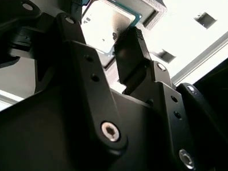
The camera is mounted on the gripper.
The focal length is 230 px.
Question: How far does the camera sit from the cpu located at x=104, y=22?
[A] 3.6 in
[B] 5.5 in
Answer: B

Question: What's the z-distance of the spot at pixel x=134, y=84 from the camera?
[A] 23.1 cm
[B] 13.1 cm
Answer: B

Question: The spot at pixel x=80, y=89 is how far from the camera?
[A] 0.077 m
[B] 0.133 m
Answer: A

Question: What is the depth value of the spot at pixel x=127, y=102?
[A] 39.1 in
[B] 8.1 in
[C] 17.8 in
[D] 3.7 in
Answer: D

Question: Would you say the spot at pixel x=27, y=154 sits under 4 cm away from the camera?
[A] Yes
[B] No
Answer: B

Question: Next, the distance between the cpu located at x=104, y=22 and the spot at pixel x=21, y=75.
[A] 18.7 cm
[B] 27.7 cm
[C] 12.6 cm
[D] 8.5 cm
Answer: D

